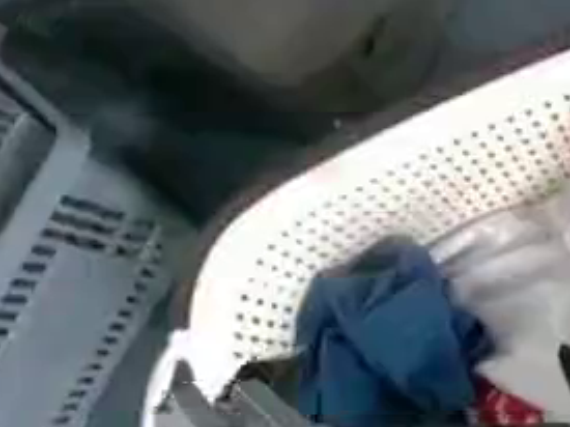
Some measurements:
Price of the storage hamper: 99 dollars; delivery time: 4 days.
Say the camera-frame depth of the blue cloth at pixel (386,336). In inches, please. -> 19.6 inches
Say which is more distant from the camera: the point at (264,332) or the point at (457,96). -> the point at (264,332)
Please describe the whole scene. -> A white basket with many small holes holds pieces of fabric in blue, white and red. A grey plastic container with slots stands to the left, and the background is dark and blurry. Part of a gripper shows at the bottom edge.
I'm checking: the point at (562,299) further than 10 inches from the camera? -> yes
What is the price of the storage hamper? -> 99 dollars
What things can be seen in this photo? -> Laundry basket, grey plastic crate, cloths, gripper
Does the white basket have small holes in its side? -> Yes, its side is covered in rows of small holes.
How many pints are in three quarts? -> There are six pints in three quarts.
